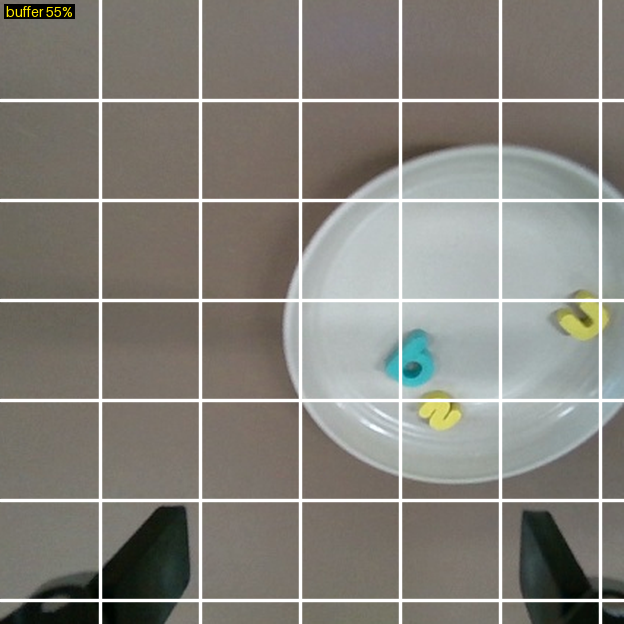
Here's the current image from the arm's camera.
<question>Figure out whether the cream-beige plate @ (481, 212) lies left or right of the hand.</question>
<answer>Right.</answer>
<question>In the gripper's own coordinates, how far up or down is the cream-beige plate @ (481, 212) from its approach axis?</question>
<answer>3.8 inches up.</answer>
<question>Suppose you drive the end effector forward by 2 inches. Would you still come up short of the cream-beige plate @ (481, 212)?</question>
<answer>Yes.</answer>
